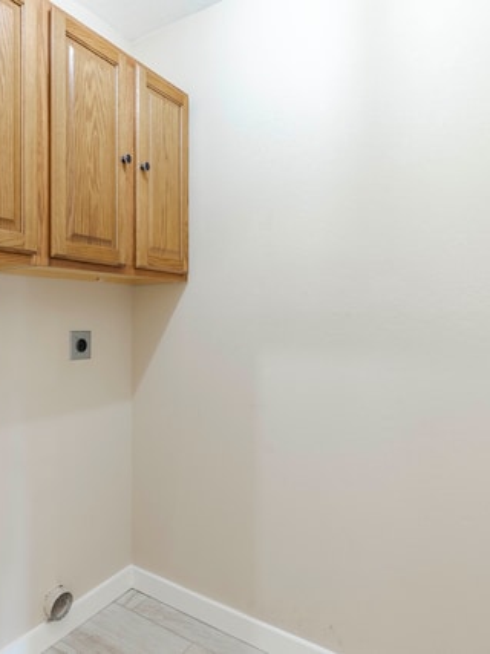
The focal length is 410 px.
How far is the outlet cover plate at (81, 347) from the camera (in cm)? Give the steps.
Edge pixels: (80, 330), (80, 360)
Real size ≈ 12.5 cm
Size in pixels = 360 - 330 = 30 px
Distance from the camera = focal length × real size / size in pixels = 410 × 12.5 / 30 = 170.8 cm
